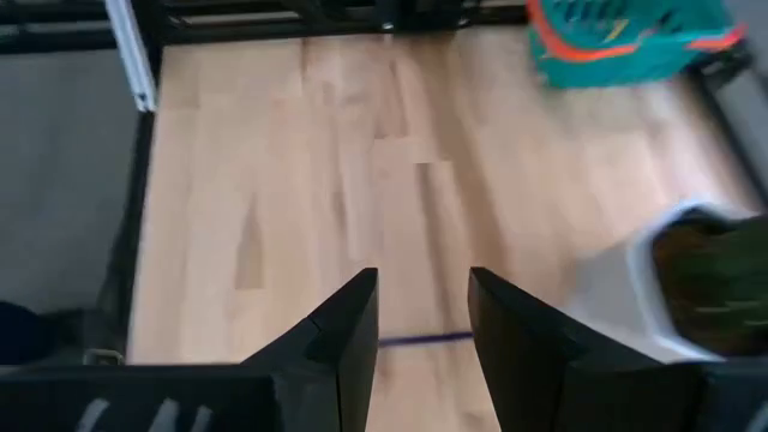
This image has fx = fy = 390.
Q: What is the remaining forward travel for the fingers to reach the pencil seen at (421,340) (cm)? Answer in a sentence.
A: The along-axis distance from the fingertips to the pencil seen at (421,340) works out to 23.5 centimetres.
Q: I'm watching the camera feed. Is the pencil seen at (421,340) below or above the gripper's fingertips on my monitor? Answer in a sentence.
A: In the picture, the pencil seen at (421,340) is below the gripper's fingertips.
